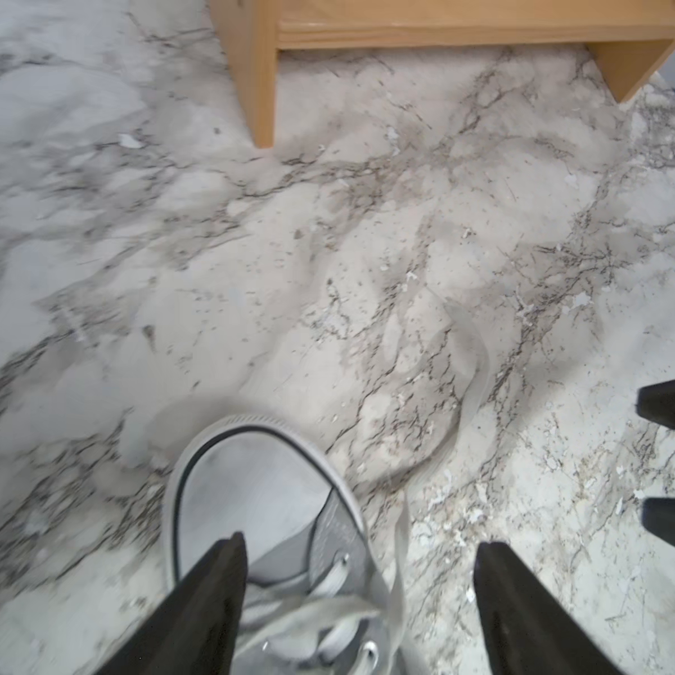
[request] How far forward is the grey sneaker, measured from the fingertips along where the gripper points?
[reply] Around 6.0 cm to go.
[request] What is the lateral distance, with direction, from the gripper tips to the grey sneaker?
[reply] That's 4.6 cm left.
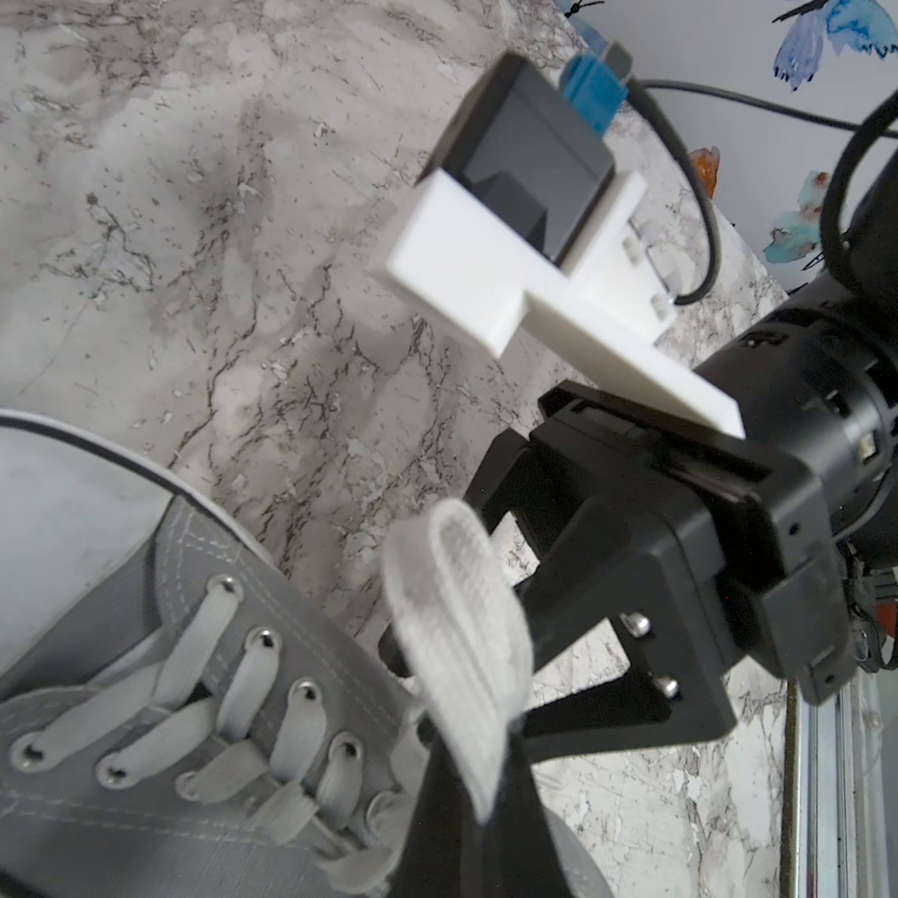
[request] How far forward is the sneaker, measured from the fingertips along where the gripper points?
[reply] Around 1.1 cm to go.
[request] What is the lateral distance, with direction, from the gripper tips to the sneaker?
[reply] That's 8.5 cm left.
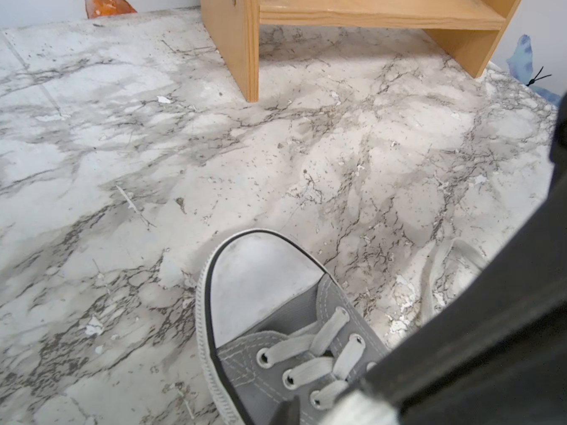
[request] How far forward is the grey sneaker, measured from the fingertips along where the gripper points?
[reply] Around 4.5 cm to go.
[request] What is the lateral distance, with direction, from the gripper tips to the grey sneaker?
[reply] That's 1.9 cm left.
